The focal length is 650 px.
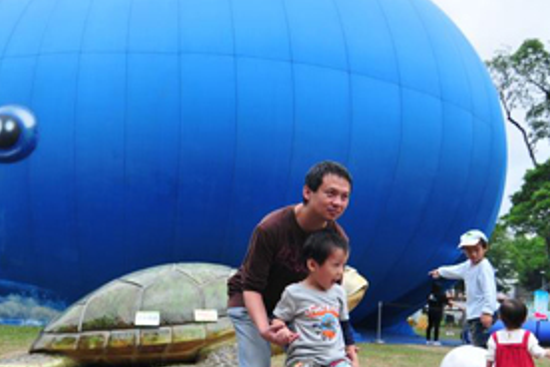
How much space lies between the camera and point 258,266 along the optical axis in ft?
12.1

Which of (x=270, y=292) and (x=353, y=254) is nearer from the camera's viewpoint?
(x=270, y=292)

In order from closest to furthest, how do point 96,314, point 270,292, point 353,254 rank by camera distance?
point 270,292, point 96,314, point 353,254

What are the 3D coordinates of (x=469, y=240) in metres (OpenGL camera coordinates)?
(2.11, -0.65, -7.44)

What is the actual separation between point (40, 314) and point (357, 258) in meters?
6.45

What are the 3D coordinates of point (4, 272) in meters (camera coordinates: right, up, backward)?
(-5.31, -1.74, -12.28)

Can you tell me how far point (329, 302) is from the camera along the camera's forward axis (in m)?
3.58

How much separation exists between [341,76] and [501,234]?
38537 mm

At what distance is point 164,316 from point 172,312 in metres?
0.11

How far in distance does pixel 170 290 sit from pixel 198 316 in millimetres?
609

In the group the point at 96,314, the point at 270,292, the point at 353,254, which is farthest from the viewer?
the point at 353,254

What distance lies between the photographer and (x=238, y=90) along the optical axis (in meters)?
12.1

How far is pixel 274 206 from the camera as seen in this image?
39.7 feet

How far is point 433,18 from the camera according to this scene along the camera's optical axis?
50.9 feet

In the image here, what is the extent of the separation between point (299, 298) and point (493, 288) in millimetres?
4472

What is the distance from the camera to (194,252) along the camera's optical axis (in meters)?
12.1

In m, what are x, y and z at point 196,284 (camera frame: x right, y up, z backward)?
(-1.03, -1.31, -8.31)

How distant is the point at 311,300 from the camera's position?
11.6 ft

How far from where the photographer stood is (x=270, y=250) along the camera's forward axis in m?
3.69

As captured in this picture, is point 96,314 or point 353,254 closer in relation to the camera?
point 96,314

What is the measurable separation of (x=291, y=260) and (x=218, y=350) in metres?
4.87

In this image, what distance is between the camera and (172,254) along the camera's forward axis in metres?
12.0
